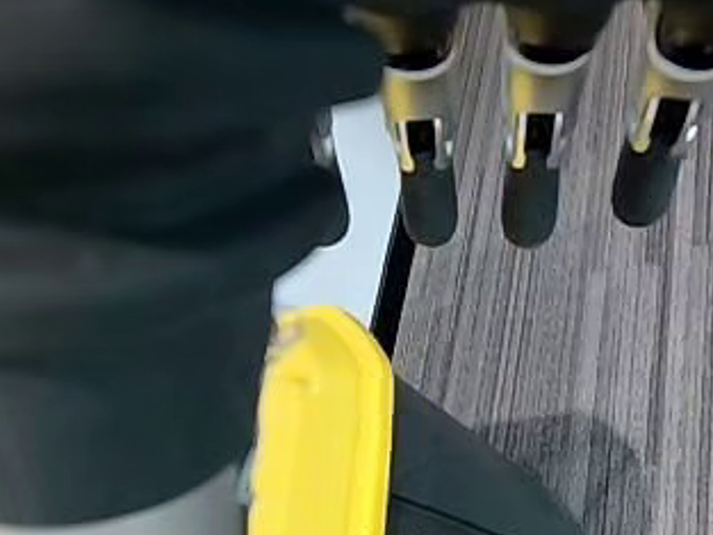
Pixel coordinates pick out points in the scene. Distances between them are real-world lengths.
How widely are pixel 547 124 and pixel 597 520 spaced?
1.952ft

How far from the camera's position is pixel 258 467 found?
1.224 feet

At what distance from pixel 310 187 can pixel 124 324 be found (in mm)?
18

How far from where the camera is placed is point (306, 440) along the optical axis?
14.33 inches

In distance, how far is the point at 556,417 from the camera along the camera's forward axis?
0.732m

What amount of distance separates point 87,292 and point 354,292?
0.884 meters

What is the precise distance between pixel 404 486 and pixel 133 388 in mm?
368

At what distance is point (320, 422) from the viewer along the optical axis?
1.197 ft

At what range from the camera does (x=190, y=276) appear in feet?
0.169

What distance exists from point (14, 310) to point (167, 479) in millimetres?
18

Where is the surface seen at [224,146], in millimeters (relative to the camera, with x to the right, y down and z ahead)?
(-9, -8, 51)

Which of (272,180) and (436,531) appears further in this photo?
(436,531)

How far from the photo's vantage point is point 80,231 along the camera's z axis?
48 millimetres

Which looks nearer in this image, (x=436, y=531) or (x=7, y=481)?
(x=7, y=481)

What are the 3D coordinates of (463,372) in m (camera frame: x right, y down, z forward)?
(0.127, 0.123, 0.832)

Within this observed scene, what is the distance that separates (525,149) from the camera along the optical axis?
167 millimetres

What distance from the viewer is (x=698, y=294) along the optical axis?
2.325 ft

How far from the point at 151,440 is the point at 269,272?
16mm

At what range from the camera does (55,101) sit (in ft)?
0.144

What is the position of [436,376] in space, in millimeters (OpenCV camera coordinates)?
(97, 132, 854)
